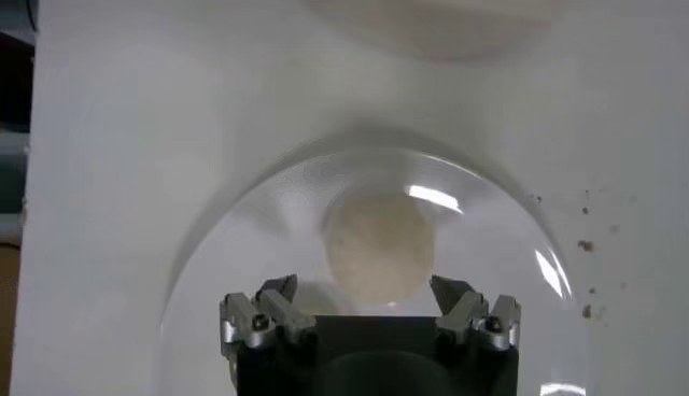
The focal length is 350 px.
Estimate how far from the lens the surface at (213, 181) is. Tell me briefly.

10.7 inches from the camera.

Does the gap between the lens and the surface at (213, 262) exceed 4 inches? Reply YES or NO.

YES

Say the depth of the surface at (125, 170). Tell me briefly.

10.4 inches from the camera.

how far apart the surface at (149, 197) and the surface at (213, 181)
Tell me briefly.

About 1.9 inches, straight-line.

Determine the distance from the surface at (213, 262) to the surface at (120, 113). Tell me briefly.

Approximately 5.4 inches.

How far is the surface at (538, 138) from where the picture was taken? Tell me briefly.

It's roughly 12.0 inches from the lens.

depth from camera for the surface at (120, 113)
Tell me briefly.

Somewhere near 10.5 inches.

